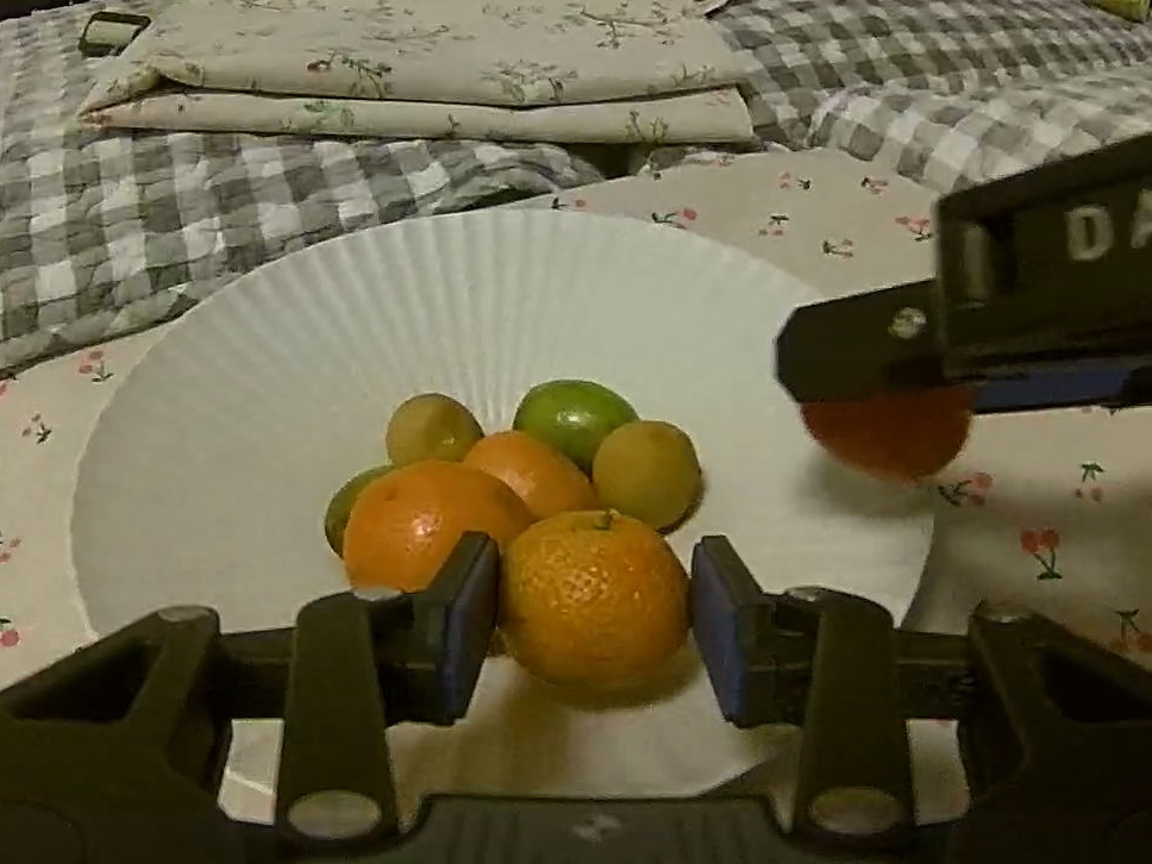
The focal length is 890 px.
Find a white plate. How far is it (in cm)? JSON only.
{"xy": [488, 308], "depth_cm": 28.0}
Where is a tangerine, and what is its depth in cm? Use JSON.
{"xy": [595, 600], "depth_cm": 14.1}
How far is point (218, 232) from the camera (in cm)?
31.3
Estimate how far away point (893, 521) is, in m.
0.189
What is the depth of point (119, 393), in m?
0.217
